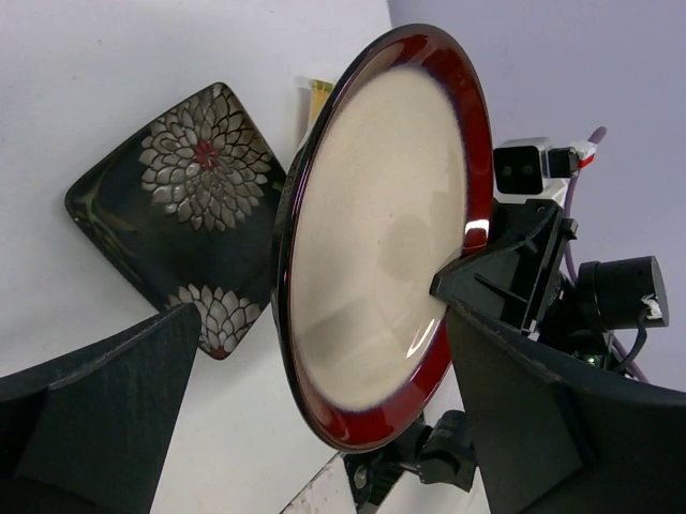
From the camera's viewpoint, the farther of the surface at [241, 330] and the surface at [543, 408] is the surface at [241, 330].
The range from the camera to the surface at [23, 360] is 28 centimetres.
The distance of the surface at [477, 447] from the surface at [241, 330] is about 30 centimetres.
